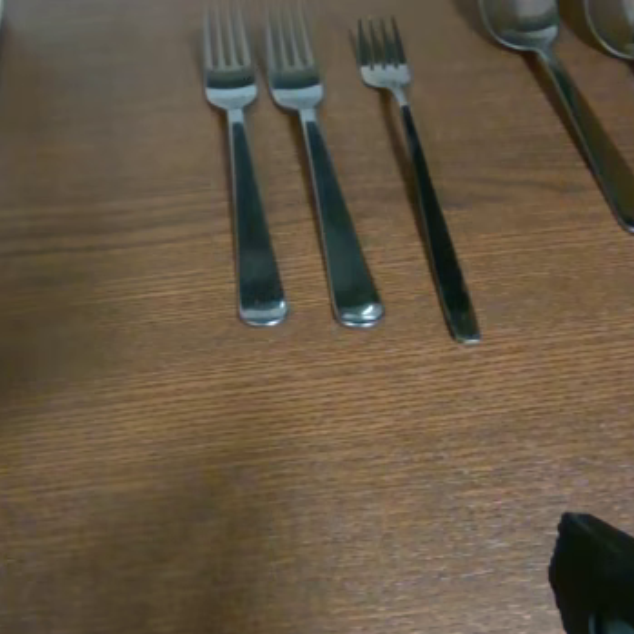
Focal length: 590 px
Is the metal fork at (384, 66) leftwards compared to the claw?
no
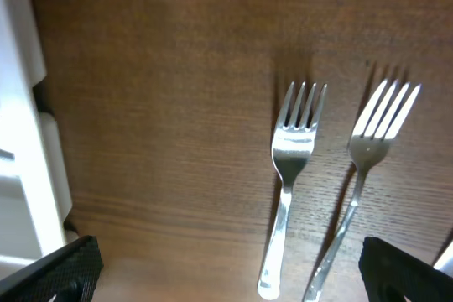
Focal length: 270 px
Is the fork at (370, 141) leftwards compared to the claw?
no
